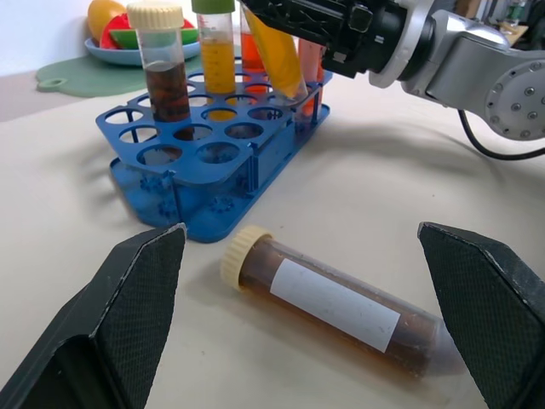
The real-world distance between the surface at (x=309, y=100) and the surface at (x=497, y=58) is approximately 14.3 cm.
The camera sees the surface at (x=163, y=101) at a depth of 24.4 cm.
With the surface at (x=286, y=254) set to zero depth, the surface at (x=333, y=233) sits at 5.0 cm.
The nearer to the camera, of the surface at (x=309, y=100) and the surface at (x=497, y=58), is the surface at (x=497, y=58).
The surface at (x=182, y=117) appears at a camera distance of 25.6 cm.
